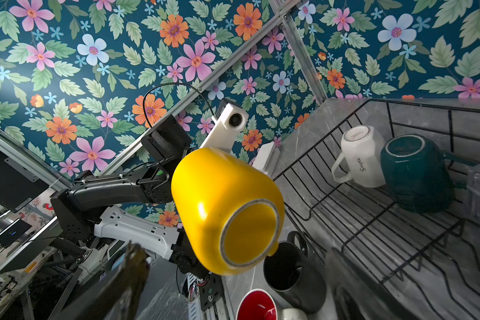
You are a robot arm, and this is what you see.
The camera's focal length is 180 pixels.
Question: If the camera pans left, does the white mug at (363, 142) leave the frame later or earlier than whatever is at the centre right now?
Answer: Earlier

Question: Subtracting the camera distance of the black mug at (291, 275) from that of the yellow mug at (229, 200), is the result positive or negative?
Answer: Negative

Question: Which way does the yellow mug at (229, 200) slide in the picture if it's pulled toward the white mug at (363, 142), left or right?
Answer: Right

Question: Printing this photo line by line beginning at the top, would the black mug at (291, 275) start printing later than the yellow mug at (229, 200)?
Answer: Yes

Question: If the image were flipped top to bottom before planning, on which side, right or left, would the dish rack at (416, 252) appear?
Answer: Right

